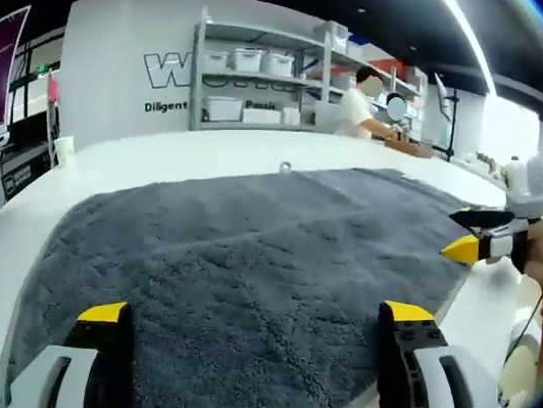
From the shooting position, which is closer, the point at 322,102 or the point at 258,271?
the point at 258,271

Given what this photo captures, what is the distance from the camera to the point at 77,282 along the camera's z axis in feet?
0.336

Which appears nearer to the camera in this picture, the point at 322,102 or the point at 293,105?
the point at 322,102

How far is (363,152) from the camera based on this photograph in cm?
77.2

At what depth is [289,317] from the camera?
0.383ft

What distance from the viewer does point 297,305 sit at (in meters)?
0.126

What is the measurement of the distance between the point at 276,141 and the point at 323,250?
617mm

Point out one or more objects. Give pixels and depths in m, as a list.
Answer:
- grey towel [250,263]: 0.159 m
- white counter [158,155]: 0.478 m

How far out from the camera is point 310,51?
2.507 m

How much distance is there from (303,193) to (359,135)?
4.704ft

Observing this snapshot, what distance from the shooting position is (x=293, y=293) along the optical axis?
0.443ft

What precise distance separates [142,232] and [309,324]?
160 millimetres

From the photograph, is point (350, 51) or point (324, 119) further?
point (350, 51)

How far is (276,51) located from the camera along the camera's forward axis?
250.5 cm

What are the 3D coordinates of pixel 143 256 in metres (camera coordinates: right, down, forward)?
(-0.101, 0.041, 0.146)

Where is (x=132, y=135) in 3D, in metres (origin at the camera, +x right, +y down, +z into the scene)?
(-1.644, -0.841, 2.108)

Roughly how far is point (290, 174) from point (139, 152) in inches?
17.10

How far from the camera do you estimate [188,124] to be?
7.929ft
